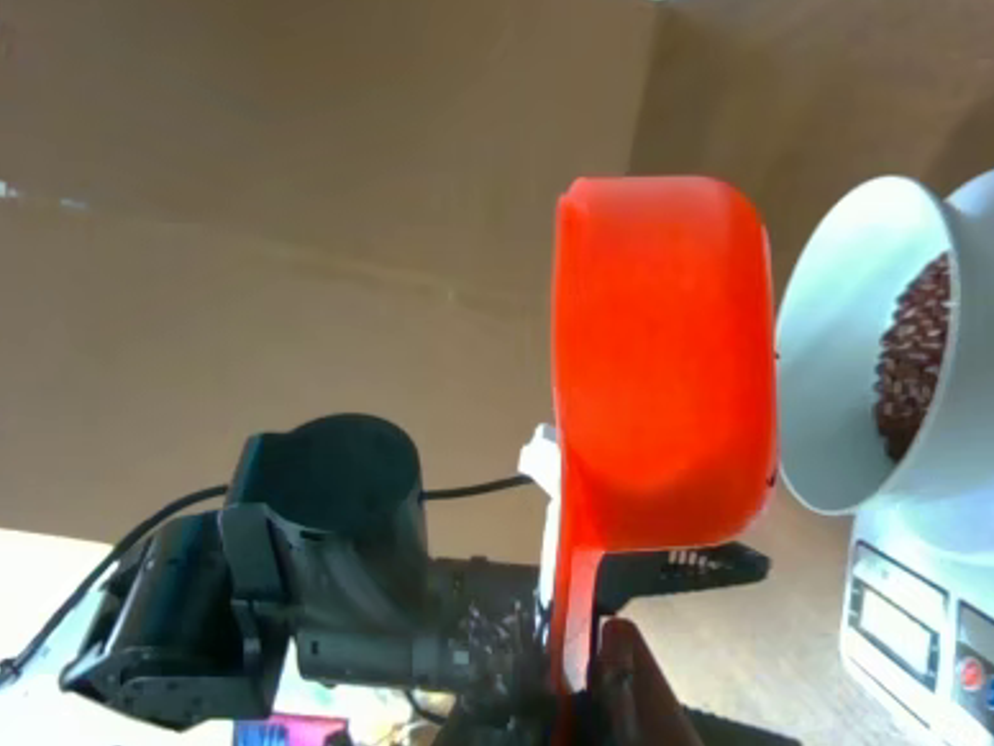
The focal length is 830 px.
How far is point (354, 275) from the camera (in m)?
1.029
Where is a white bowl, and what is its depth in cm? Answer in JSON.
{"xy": [890, 226], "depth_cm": 31.6}
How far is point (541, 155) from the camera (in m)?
1.050
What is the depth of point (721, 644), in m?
0.550
